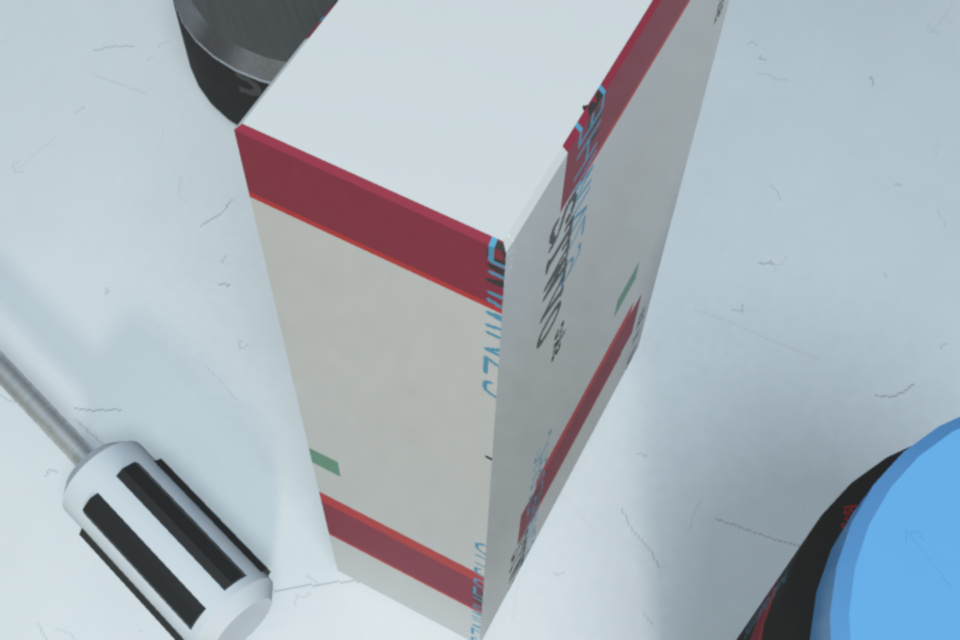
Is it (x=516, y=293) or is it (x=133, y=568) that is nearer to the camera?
(x=516, y=293)

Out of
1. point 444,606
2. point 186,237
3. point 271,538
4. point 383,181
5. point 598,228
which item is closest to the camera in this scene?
point 383,181

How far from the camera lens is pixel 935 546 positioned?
0.175 m

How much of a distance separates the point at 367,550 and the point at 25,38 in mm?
197

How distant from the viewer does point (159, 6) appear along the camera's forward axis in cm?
38.1

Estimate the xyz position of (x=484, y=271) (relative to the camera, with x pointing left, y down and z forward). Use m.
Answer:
(-0.001, -0.006, 0.153)

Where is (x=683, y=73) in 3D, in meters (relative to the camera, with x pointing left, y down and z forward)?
(-0.033, -0.040, 0.208)

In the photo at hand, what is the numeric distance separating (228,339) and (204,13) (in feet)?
0.277

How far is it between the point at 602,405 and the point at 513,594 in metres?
0.049

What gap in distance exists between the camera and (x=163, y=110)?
0.362m

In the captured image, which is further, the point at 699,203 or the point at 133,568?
the point at 699,203

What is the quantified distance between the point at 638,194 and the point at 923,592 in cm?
8.1

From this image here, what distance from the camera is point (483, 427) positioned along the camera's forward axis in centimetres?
19.1

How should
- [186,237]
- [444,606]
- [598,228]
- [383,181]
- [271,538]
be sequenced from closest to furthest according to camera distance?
[383,181]
[598,228]
[444,606]
[271,538]
[186,237]

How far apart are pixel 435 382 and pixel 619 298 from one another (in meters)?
0.077

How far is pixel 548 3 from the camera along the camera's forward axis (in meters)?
0.165

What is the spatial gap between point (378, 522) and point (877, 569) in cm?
10.8

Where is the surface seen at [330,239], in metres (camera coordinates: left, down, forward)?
(0.019, -0.010, 0.166)

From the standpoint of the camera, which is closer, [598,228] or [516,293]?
[516,293]

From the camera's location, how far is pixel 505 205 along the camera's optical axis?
0.150 m

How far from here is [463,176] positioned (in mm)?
152

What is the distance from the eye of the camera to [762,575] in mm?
299

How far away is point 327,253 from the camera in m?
0.170
